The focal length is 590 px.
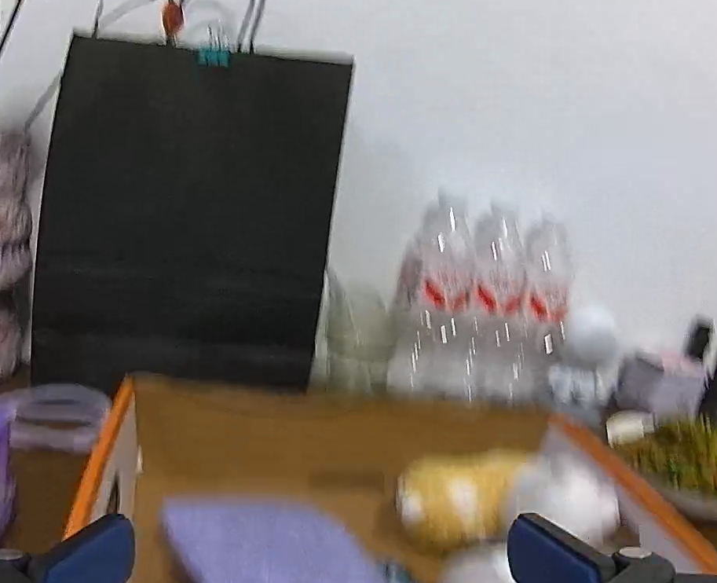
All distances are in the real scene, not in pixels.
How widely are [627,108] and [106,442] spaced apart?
0.69 meters

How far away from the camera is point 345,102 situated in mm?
489

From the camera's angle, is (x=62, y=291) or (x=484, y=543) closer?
(x=484, y=543)

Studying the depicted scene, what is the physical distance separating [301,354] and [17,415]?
0.850 feet

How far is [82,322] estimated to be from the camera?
1.545 ft

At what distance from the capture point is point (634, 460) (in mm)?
499

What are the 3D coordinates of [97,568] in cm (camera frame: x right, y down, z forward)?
(-5.6, 5.8, 10.6)

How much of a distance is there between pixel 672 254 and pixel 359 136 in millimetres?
456

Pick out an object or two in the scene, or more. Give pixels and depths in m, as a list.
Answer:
- open cardboard box [632,484]: 0.349 m
- purple cloth [286,571]: 0.248 m

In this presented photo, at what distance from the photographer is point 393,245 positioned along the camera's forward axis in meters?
0.65

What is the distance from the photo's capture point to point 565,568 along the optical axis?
104mm

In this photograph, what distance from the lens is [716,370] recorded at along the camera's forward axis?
0.69 metres

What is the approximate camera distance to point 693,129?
69.2cm

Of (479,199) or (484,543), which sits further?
(479,199)

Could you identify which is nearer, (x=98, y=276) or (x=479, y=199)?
(x=98, y=276)

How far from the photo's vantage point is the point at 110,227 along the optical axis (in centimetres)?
46.6

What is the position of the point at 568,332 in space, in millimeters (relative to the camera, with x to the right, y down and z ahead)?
(248, 43, 659)

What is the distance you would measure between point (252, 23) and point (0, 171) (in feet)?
0.95
